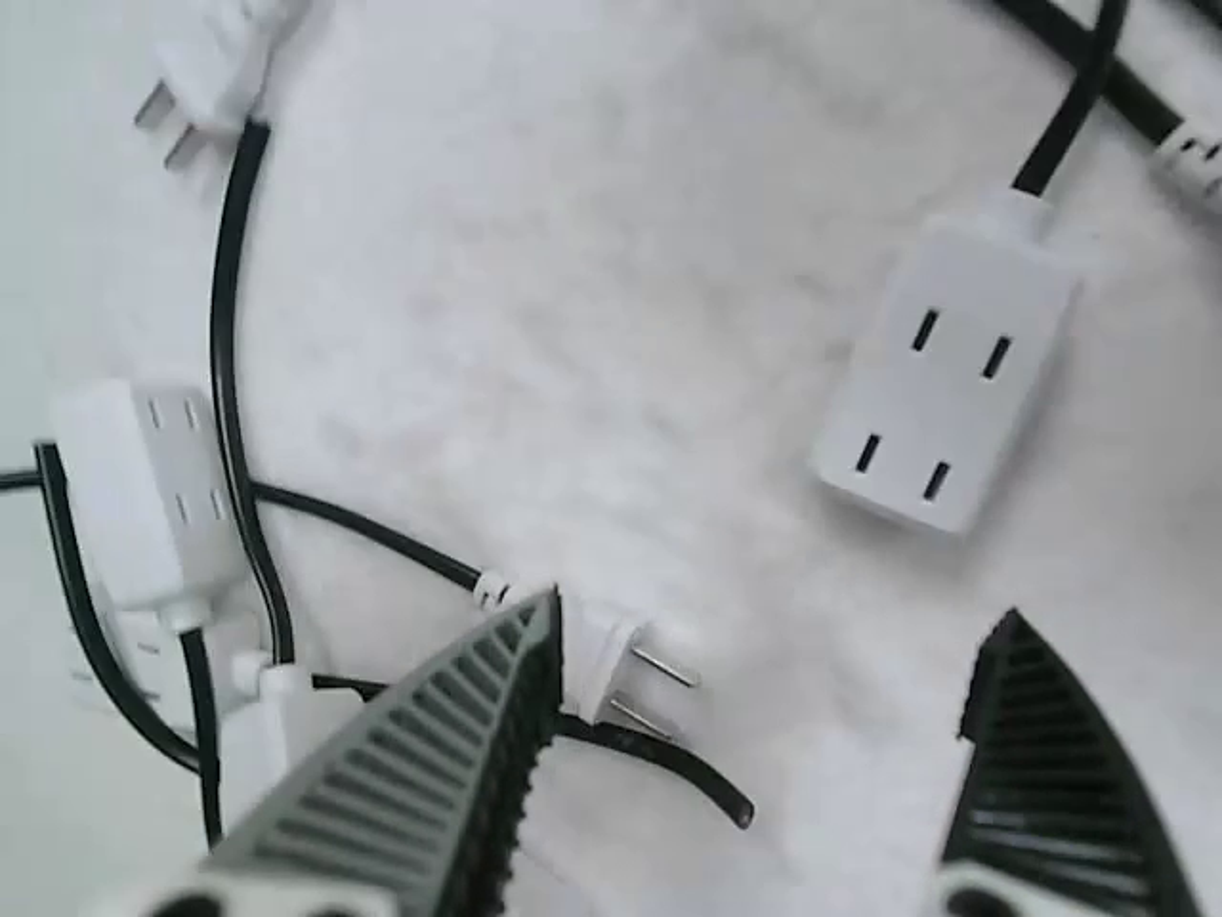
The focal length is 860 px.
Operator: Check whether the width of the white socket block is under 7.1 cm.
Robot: yes
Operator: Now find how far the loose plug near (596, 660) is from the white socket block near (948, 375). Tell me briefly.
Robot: Looks like 9.1 cm.
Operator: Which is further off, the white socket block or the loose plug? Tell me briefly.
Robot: The loose plug, by depth.
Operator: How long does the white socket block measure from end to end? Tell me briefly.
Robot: 5.1 cm, roughly.
